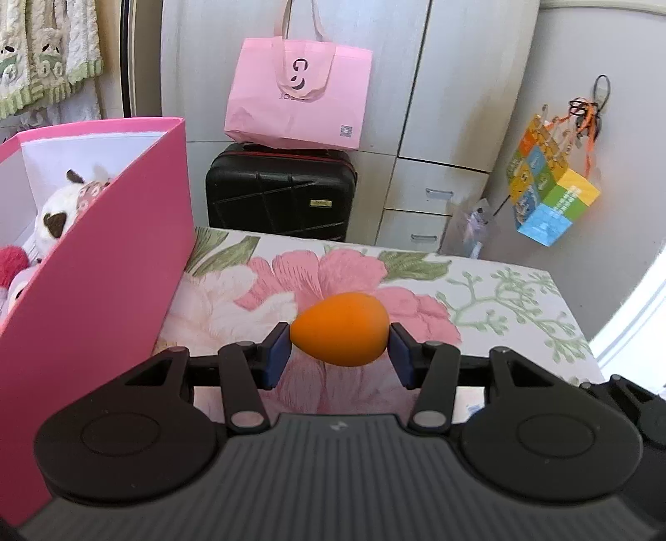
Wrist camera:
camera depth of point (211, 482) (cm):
4.1
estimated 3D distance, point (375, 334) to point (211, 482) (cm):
10.5
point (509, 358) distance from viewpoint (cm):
8.5
